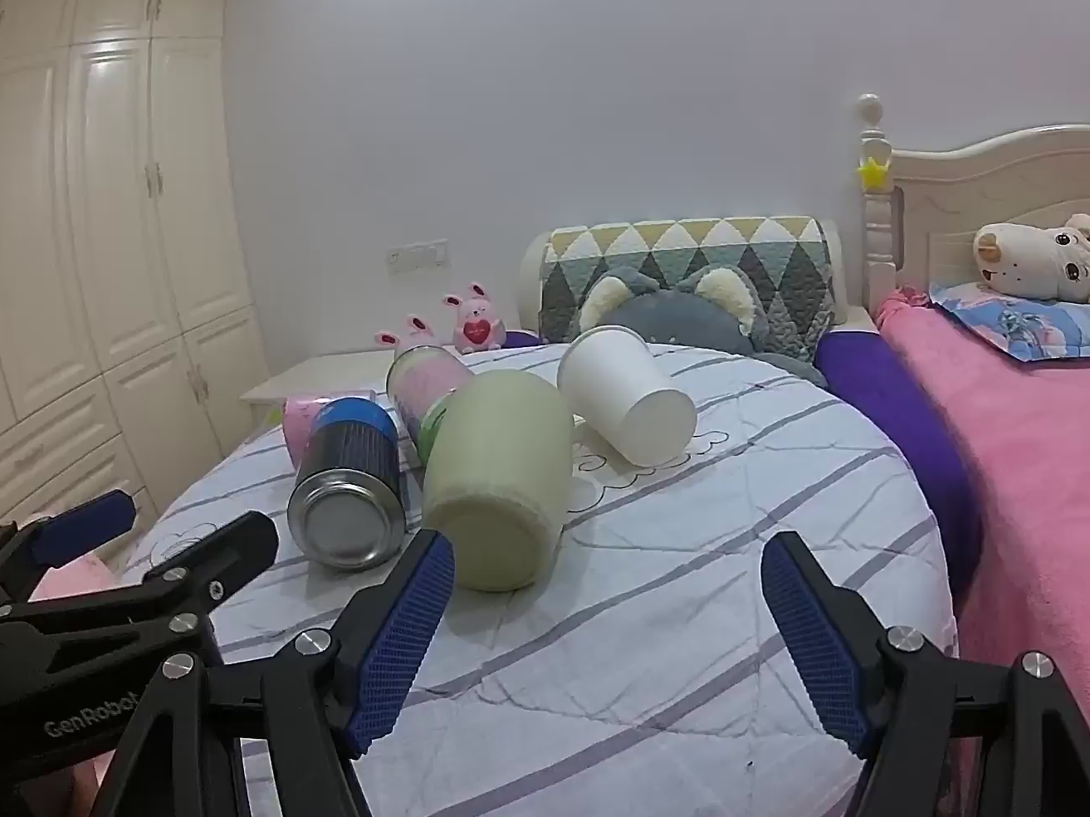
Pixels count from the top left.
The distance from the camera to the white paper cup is 0.309 m.
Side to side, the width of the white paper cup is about 0.055 m.
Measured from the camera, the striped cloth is 0.143 m away.
